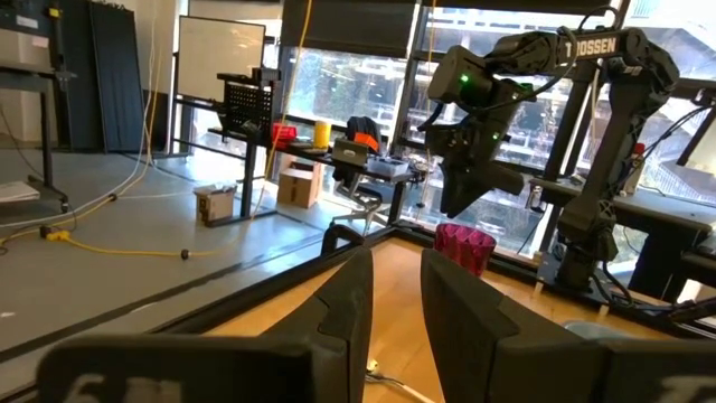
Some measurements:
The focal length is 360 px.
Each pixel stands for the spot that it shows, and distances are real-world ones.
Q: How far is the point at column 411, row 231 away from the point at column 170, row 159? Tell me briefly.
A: Somewhere around 398 cm.
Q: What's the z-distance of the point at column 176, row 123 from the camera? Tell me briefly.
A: 392 cm, roughly.
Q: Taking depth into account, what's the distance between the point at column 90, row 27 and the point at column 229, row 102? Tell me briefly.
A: About 224 cm, straight-line.
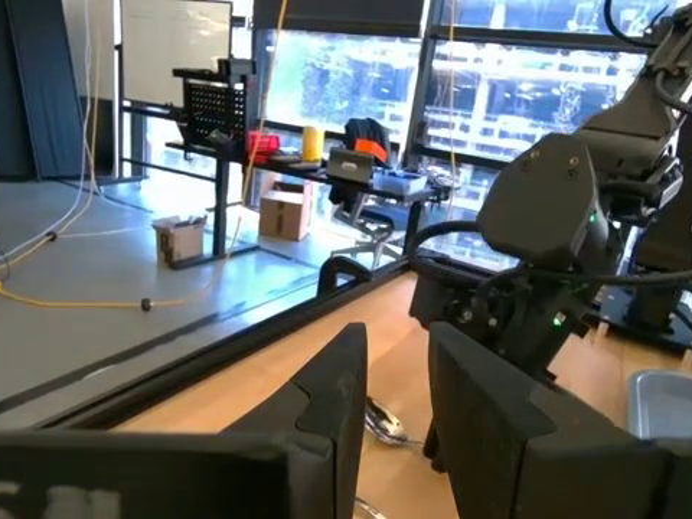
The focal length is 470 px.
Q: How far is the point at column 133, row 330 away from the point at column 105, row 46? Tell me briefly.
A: Somewhere around 276 cm.
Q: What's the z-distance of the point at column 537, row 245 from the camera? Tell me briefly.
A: 26 cm, roughly.
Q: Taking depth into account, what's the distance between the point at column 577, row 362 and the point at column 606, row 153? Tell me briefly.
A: About 30 cm, straight-line.
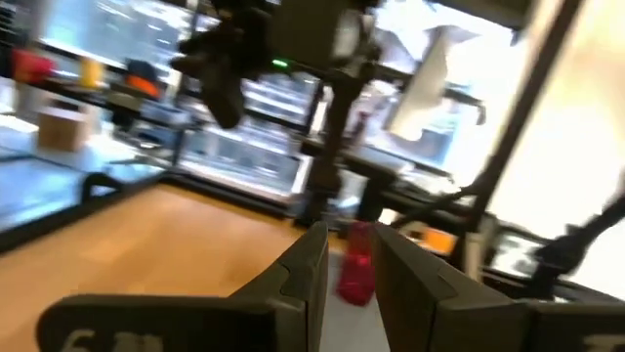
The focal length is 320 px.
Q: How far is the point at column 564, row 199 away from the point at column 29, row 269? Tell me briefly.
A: Somewhere around 336 cm.
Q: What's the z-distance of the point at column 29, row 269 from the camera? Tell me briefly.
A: 35 cm, roughly.
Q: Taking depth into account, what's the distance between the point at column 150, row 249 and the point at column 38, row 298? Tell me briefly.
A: About 15 cm, straight-line.
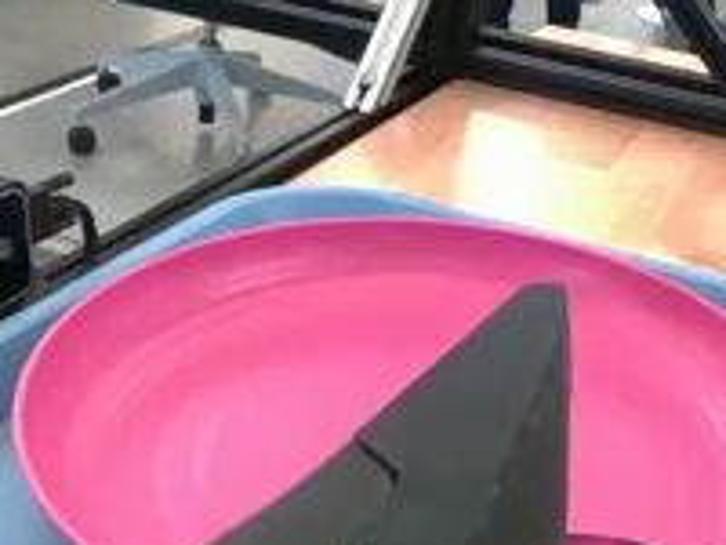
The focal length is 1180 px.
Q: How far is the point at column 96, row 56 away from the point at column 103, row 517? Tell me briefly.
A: Somewhere around 343 cm.
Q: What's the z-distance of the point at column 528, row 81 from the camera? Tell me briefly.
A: 83 cm, roughly.
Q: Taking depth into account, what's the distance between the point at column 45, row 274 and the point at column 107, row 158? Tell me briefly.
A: About 269 cm, straight-line.
